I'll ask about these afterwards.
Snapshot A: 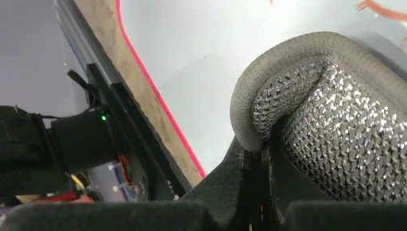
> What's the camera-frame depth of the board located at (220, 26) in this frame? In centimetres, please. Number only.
16.7
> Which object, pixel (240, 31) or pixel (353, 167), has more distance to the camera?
pixel (240, 31)
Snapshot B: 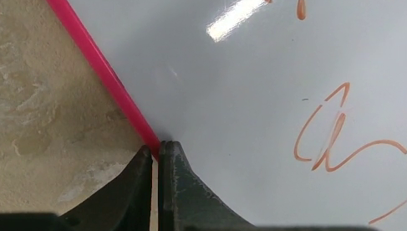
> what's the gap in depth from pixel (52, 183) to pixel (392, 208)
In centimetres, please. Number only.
7.1
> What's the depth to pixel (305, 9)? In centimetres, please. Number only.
13.7
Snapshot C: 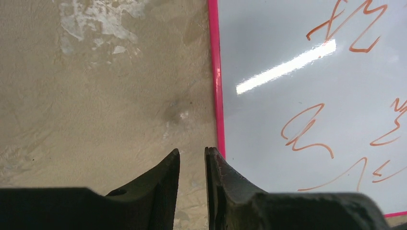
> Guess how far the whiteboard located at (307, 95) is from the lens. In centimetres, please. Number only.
16.3
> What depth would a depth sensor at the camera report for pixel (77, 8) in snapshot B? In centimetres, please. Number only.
11.5
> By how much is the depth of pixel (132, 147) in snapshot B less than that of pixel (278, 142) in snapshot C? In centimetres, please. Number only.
3.5
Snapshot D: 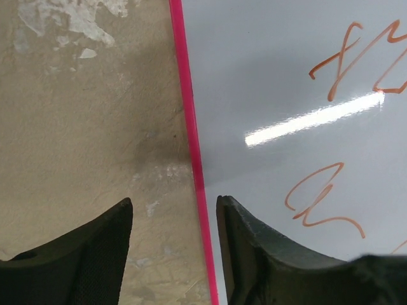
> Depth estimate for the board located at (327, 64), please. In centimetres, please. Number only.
14.1
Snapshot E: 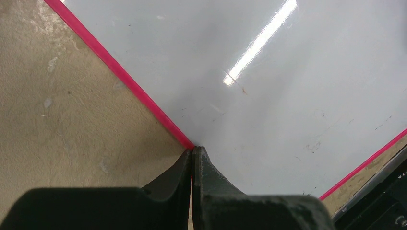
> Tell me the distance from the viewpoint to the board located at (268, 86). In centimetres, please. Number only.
14.9
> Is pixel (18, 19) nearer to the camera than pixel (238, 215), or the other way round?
pixel (238, 215)
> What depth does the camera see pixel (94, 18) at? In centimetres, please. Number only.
10.7
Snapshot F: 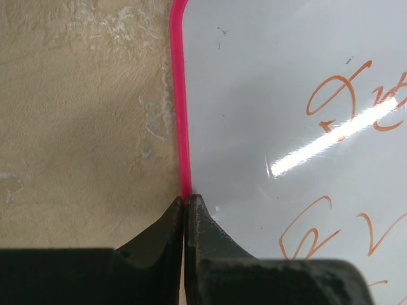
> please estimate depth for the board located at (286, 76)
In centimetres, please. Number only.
13.6
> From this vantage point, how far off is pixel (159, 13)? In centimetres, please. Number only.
12.8
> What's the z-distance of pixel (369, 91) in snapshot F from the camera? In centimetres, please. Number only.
14.1
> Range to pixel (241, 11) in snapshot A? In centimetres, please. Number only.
14.8
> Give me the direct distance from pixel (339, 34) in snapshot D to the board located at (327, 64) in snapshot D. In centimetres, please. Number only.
1.4
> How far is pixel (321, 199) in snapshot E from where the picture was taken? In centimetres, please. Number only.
21.1
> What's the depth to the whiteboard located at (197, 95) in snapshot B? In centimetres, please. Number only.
14.4
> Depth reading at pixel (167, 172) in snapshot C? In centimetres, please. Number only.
9.8
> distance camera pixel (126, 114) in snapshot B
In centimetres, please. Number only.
13.9
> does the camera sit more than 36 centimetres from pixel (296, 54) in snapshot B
No
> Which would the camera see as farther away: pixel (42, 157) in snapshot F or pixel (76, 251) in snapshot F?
pixel (42, 157) in snapshot F
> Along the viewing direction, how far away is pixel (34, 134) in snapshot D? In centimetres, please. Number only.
15.0
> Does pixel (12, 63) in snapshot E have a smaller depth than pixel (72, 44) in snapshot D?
Yes
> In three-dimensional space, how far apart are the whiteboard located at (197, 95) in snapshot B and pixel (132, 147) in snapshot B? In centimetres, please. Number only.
3.4
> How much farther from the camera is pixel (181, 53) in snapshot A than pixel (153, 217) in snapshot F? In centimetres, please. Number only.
6.0
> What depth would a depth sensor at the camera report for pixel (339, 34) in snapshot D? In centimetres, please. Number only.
13.5
